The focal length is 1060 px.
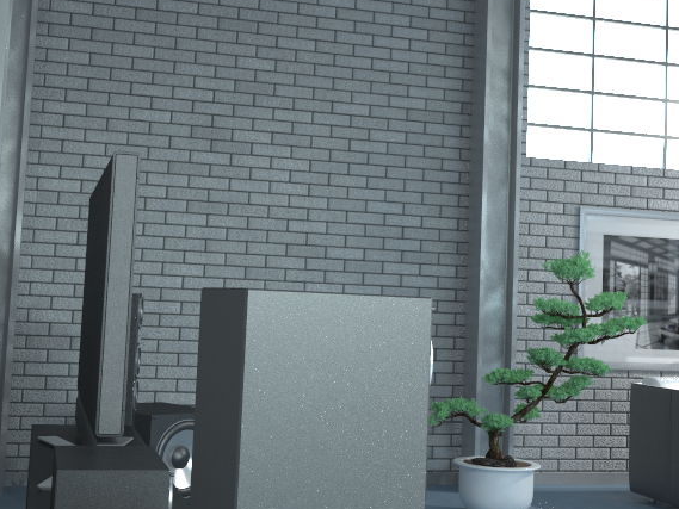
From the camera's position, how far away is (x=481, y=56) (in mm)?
6282

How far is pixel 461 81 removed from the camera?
648cm

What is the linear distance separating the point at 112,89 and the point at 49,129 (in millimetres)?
413

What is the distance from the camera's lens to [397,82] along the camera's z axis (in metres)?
6.37

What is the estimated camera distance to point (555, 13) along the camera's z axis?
6879mm

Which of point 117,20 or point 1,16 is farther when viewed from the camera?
point 117,20

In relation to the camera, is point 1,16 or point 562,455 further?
point 562,455

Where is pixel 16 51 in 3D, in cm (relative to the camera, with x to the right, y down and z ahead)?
(-172, -108, 556)

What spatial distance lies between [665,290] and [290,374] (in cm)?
599

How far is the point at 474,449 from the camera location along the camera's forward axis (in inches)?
240

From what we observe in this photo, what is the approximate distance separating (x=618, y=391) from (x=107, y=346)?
4.61 metres

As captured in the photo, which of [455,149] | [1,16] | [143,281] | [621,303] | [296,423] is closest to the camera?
[296,423]

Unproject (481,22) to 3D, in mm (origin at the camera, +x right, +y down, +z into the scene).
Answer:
(854, -1400, 6306)

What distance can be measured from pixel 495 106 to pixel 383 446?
17.2 ft

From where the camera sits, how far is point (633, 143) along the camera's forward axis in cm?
702

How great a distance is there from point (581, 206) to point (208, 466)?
18.6ft

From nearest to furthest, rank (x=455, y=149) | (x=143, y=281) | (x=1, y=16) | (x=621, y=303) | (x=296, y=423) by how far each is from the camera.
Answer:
(x=296, y=423) < (x=1, y=16) < (x=621, y=303) < (x=143, y=281) < (x=455, y=149)

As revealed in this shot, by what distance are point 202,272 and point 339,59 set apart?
4.96 ft

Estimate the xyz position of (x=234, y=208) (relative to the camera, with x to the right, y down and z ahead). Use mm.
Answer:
(-603, -269, 6069)

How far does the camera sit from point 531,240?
6.57m

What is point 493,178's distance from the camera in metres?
6.28

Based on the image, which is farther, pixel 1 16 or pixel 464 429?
pixel 464 429

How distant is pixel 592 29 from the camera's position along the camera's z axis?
22.8 feet
